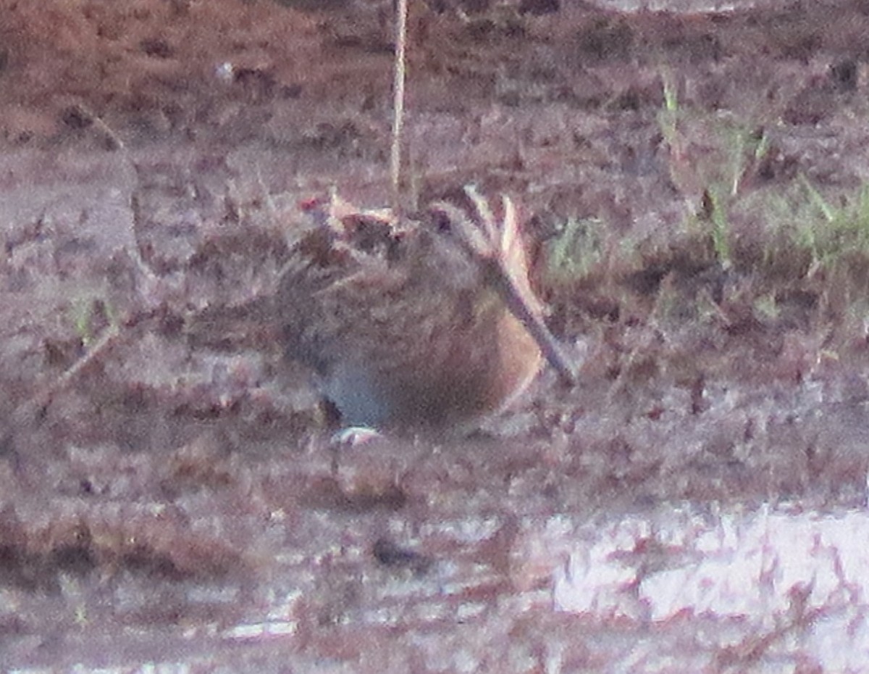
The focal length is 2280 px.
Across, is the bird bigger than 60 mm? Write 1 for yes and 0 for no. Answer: 1
